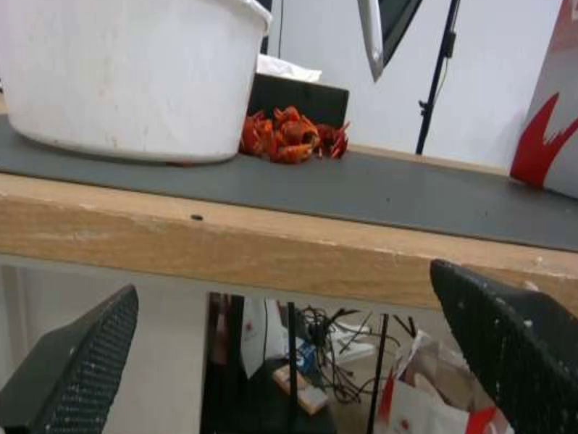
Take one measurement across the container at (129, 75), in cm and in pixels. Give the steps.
Actual size ≈ 17.6 cm
Edges: (1, 75), (253, 75)
Size in pixels = 253 - 1 = 252 px
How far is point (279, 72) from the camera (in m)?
0.669
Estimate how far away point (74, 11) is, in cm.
19.8
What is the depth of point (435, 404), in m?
0.927
